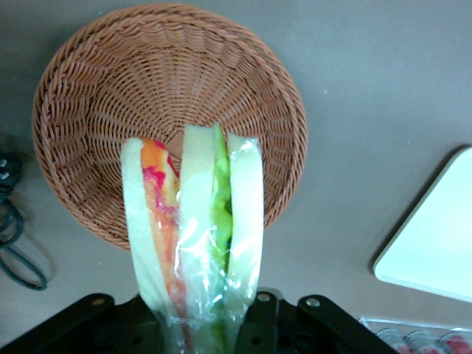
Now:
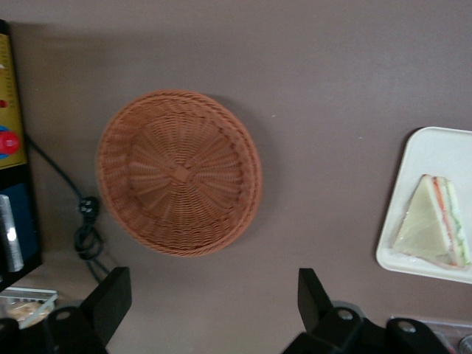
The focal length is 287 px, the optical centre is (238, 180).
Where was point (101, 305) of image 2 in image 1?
on the gripper
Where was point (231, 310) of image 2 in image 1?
hidden
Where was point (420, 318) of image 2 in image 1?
[385, 318]
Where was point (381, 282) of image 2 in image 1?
[366, 288]
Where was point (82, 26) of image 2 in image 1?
out of view
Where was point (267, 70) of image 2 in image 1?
[339, 22]
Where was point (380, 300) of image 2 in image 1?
[358, 303]
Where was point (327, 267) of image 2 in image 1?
[320, 272]
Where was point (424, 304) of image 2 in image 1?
[393, 307]
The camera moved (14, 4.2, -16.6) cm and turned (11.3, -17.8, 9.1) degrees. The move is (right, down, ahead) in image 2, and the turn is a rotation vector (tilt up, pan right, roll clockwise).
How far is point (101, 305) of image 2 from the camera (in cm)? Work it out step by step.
Same point in image 1: it moves with the camera, so can't triangulate
Depth by eye ≈ 11.6 cm
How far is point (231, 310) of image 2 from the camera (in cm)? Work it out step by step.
Same point in image 1: hidden, so can't triangulate
Depth by eye ≈ 60.9 cm
